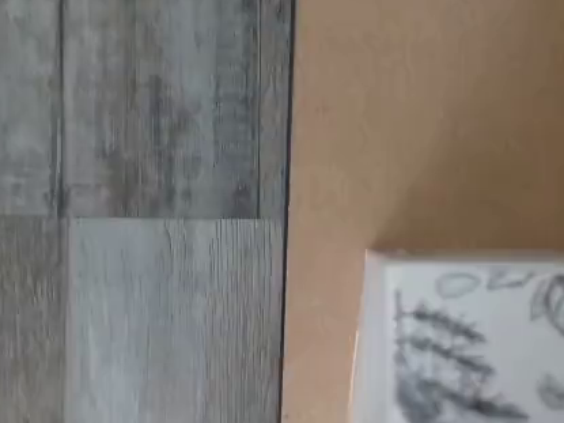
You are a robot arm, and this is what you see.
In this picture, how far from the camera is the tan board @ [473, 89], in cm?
28.2 cm
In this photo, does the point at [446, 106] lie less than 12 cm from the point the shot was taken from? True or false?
false
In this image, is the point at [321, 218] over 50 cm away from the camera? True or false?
false
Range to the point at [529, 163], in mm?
280 mm
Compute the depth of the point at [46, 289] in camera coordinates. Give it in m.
0.364 m
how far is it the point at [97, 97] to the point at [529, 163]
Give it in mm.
191 mm
